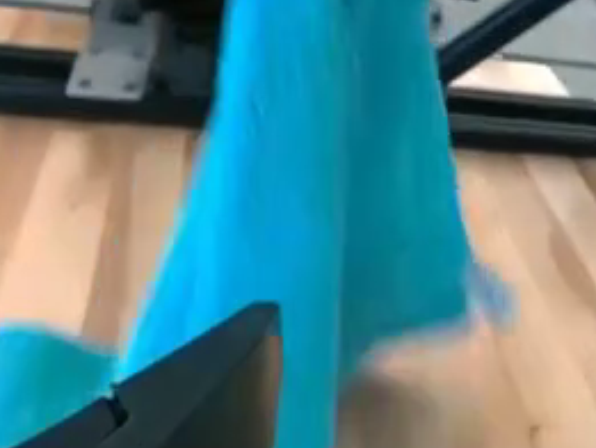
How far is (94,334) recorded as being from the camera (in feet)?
1.244

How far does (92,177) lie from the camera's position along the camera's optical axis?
1.582 ft

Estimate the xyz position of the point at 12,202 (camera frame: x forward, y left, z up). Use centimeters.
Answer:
(45.3, 16.5, 1.3)

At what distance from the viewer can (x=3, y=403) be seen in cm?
32.5

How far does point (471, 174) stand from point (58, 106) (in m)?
0.298

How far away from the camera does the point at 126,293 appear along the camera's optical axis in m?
0.404

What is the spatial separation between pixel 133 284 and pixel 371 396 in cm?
14.2

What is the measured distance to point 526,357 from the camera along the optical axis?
0.400 m

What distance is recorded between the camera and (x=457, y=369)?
1.273ft

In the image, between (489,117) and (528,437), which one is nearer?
(528,437)

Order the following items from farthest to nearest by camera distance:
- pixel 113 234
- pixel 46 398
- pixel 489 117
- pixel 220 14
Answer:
pixel 489 117 → pixel 220 14 → pixel 113 234 → pixel 46 398

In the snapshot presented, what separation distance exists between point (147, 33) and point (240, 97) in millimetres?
456

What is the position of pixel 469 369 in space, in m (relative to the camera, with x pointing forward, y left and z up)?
(0.389, -0.092, -0.077)

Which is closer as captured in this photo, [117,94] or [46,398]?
[46,398]

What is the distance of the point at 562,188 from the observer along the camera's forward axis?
1.802ft

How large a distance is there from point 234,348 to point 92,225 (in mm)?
372

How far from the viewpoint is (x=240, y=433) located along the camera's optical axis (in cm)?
8.7

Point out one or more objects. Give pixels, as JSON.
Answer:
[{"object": "towel", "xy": [327, 131]}]
